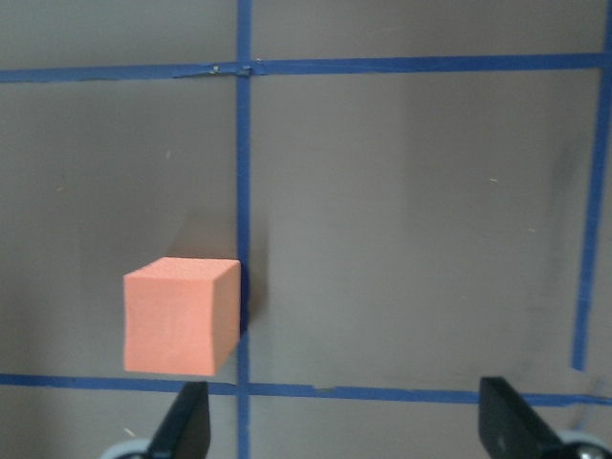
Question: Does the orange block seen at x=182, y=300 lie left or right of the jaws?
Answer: Left.

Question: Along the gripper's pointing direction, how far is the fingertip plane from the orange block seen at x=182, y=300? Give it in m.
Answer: 0.113m.

